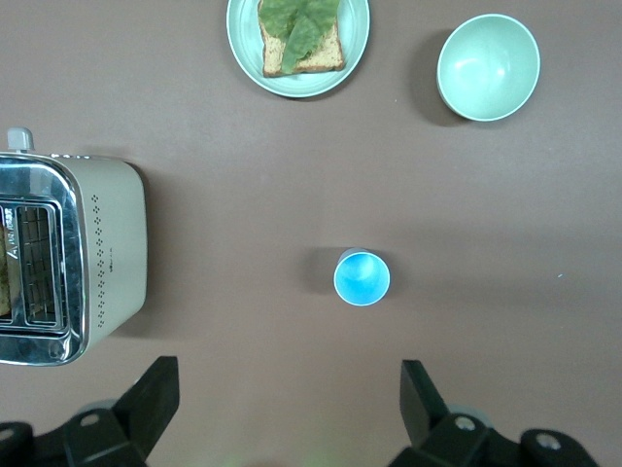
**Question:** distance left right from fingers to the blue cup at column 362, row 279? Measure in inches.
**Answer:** right 3.3

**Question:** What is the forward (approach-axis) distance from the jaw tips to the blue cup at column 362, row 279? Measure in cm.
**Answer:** 42.3

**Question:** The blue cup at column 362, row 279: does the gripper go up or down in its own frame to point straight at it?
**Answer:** down

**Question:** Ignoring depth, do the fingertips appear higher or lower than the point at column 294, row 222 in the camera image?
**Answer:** lower

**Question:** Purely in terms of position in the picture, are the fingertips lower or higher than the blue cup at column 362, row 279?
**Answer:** lower

